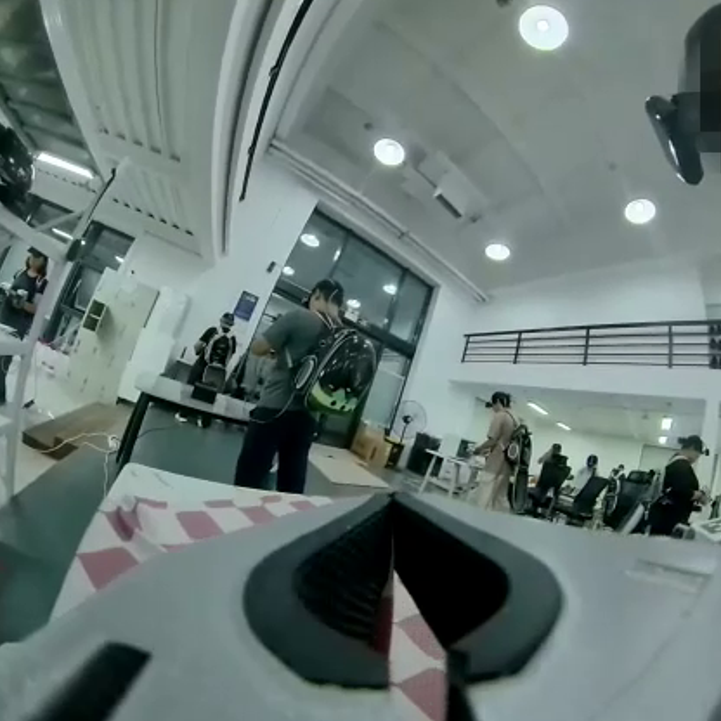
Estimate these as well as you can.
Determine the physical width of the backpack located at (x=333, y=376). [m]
about 0.343 metres
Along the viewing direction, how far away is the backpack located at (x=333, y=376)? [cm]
about 117.2 centimetres
